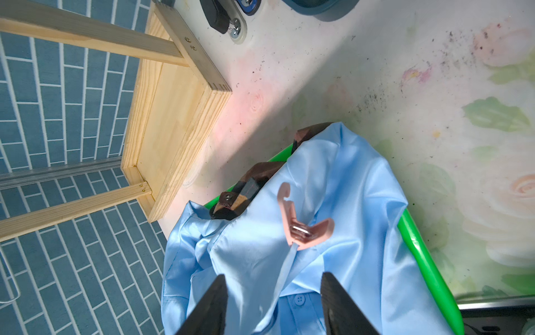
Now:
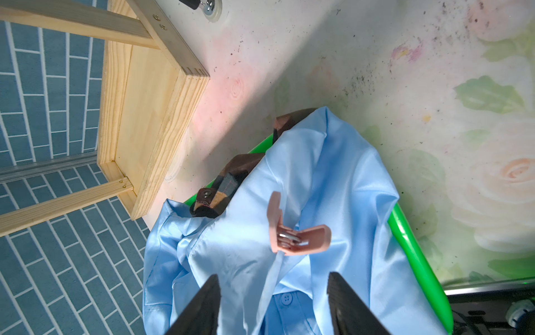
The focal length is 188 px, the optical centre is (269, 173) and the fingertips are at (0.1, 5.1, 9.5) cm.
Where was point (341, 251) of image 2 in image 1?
[353, 250]
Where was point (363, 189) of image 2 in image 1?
[374, 196]
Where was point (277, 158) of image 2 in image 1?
[297, 166]
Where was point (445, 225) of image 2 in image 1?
[456, 237]
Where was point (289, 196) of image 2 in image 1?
[305, 198]
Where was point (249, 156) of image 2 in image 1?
[269, 164]
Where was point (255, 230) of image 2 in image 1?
[274, 228]
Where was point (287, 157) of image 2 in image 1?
[305, 164]
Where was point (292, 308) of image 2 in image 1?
[305, 308]
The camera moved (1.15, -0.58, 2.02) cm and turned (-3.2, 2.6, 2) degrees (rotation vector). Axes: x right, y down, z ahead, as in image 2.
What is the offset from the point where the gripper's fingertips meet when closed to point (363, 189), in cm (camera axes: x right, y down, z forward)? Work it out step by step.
Match in image 1: (374, 196)
Lens distortion: small
Without the rotation = (374, 196) rotated by (3.2, -2.6, -2) degrees = (363, 182)
Disparity in y = 182 - 189 = -7 px, too small to triangulate
Estimated depth ≈ 14.8 cm
Right of the camera = (x - centre x) × depth / focal length = (363 - 269) × 14.8 / 188 = 7.4 cm
Down from the camera = (y - centre y) × depth / focal length = (189 - 173) × 14.8 / 188 = 1.3 cm
Offset = (right, down, depth) - fingertips = (7.4, 1.3, 14.8) - (0.1, 5.1, 9.5) = (7.3, -3.8, 5.3) cm
Between the fingers? no
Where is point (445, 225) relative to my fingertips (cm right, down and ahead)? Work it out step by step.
Match in image 1: (456, 237)
Lens distortion: small
Without the rotation = (456, 237) rotated by (3.2, -2.6, -2) degrees = (439, 217)
Disparity in y = 217 - 225 = -8 px, too small to triangulate
Estimated depth ≈ 22.8 cm
Right of the camera ≈ 21.3 cm
Down from the camera ≈ 5.8 cm
Offset = (right, down, depth) - fingertips = (21.3, 5.8, 22.8) - (0.1, 5.1, 9.5) = (21.2, 0.7, 13.3) cm
Between the fingers? no
